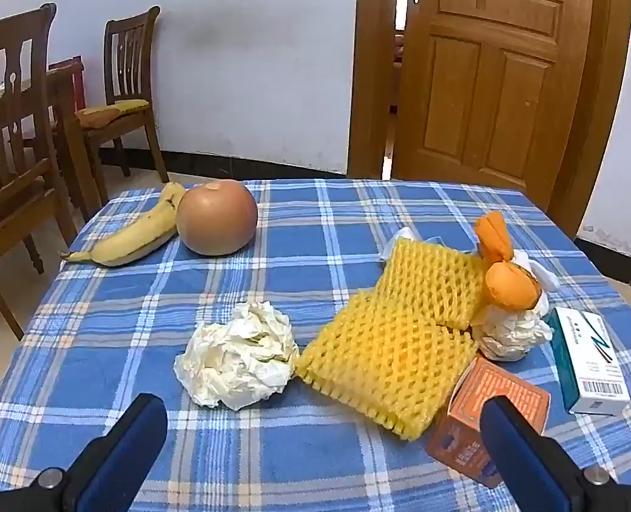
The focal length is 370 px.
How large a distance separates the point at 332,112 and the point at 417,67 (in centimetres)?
47.9

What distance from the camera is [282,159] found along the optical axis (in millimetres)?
1628

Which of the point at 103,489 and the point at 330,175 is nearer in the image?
the point at 103,489

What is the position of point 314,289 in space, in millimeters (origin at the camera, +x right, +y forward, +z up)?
(-1, 291, -27)

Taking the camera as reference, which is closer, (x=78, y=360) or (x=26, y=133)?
(x=78, y=360)

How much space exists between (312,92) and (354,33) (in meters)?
0.30

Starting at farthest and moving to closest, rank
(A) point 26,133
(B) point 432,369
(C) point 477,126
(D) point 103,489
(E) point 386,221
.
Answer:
(A) point 26,133 → (C) point 477,126 → (E) point 386,221 → (B) point 432,369 → (D) point 103,489

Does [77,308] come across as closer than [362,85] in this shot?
Yes

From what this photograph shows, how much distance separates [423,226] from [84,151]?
1233mm

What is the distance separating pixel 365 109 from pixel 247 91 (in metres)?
0.53

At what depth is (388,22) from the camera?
1207 mm

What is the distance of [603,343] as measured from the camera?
0.21 meters

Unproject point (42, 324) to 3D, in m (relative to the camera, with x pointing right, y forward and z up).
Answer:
(-0.228, 0.246, -0.051)

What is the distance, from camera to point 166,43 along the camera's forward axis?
1.47 metres

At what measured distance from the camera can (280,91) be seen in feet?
4.72

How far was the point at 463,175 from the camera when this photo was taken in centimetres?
159.4

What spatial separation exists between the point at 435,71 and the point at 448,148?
36.6 centimetres

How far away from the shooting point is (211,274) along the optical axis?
30.4cm

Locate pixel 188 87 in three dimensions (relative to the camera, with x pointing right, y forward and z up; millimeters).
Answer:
(-601, 1573, 809)

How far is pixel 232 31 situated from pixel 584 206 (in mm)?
1572

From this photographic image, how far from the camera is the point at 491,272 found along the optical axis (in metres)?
0.19

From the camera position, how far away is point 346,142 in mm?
1463

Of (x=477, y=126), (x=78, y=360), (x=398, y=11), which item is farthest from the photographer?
(x=477, y=126)
